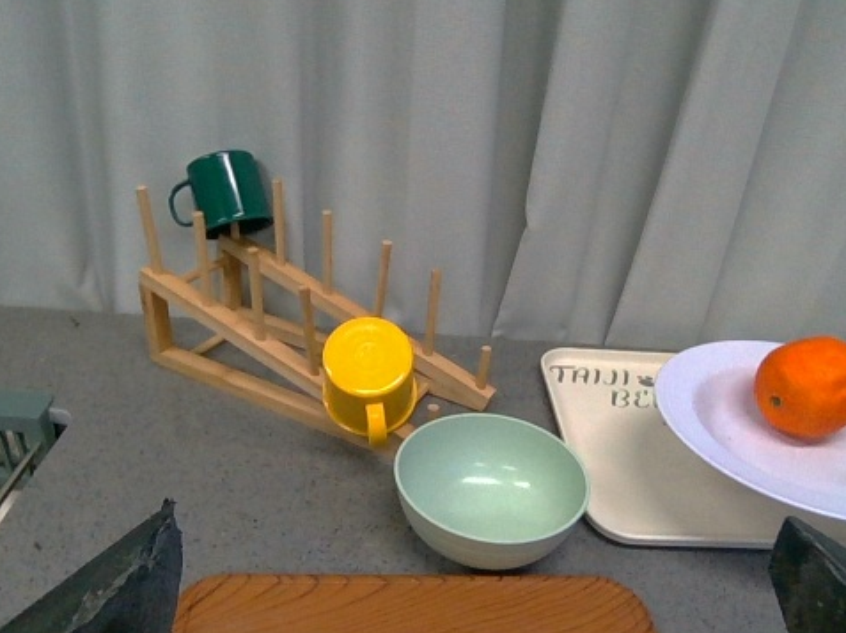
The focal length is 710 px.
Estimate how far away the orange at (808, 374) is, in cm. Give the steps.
True size ≈ 7.2 cm
Edge pixels: (793, 343), (836, 431)
Apparent size = √((836 - 793)² + (431 - 343)²) = 98 px
Depth = focal length · true size / apparent size = 710 · 7.2 / 98 = 52.2 cm
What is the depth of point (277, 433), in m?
0.614
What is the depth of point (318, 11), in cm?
62.5
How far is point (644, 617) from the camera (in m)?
0.457
